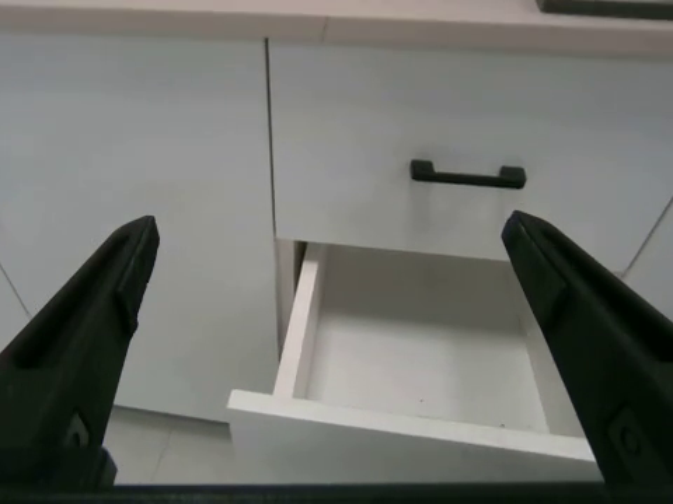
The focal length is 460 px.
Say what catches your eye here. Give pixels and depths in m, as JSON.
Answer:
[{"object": "open white drawer", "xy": [415, 350], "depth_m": 0.616}]

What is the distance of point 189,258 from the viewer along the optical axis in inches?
21.09

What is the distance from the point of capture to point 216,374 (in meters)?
0.676

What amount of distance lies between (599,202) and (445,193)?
0.142 m

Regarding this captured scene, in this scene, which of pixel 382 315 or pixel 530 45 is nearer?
pixel 530 45

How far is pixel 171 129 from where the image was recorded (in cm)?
43.2

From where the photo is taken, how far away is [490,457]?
359mm

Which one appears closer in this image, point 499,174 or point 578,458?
point 578,458

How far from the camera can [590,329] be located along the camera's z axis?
0.098m

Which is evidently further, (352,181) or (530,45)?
(352,181)

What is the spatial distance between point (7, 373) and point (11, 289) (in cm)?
66.4

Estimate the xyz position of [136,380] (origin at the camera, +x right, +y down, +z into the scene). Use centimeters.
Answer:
(-32.3, 20.7, 71.0)

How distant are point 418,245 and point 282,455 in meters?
0.251

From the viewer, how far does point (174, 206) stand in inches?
19.29

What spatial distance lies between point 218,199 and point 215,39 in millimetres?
161

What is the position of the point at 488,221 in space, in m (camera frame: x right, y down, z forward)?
(0.151, -0.030, 0.473)

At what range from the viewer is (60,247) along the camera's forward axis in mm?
544

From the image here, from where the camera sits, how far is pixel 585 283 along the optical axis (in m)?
0.106
